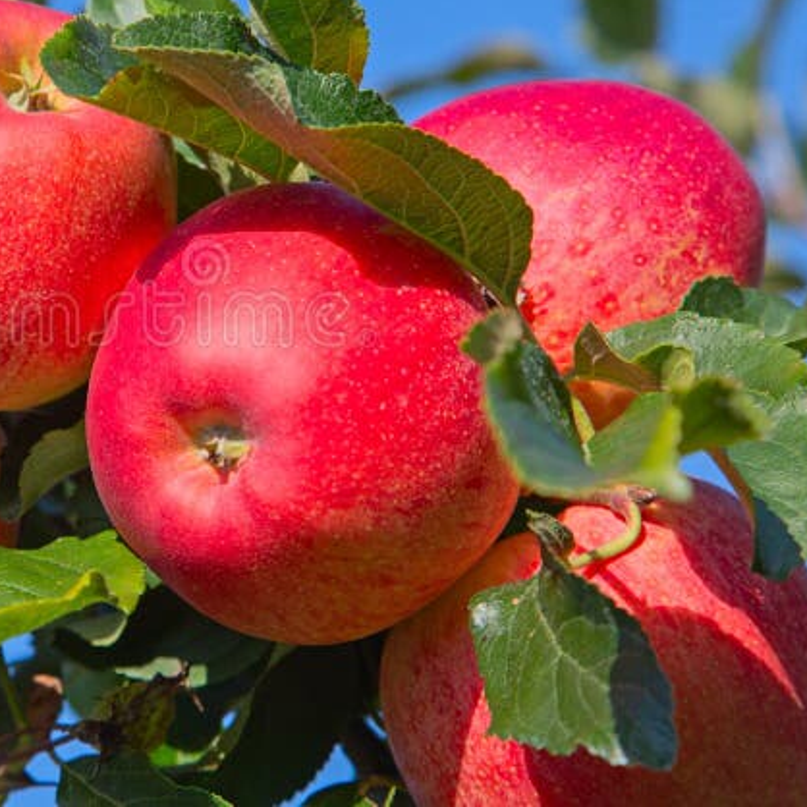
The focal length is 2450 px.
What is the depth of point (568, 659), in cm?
36.9
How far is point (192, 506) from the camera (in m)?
0.396
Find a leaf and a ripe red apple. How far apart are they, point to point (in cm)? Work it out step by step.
Leaf: at (348, 145), depth ≈ 38.2 cm
Ripe red apple: at (298, 419), depth ≈ 38.5 cm
Gap across the image ≈ 4.4 cm
Depth gap = 38.5 - 38.2 = 0.3 cm
Distance = √(gap across the image² + depth gap²) = √(4.4² + 0.3²) = 4.4 cm
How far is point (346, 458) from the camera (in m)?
0.383
